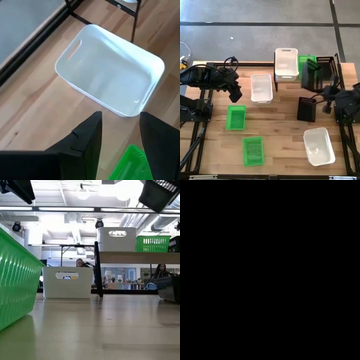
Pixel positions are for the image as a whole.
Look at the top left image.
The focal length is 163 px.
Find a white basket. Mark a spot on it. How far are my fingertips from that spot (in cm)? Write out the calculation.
Where the fingertips would meet: pixel (124, 119), depth ≈ 11.0 cm
White basket: pixel (110, 75), depth ≈ 40.7 cm
Ahead = object depth - fingertip depth = 40.7 - 11.0 = 29.7 cm
Right of the fingertips ≈ -0.6 cm
Down from the fingertips ≈ -5.9 cm
Straight-line distance = sqrt(ahead^2 + right^2 + down^2) = sqrt(29.7^2 + (-0.6)^2 + (-5.9)^2) = 30.3 cm
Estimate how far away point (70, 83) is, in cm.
36.2
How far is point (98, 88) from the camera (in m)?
0.397
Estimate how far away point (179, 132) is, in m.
0.076
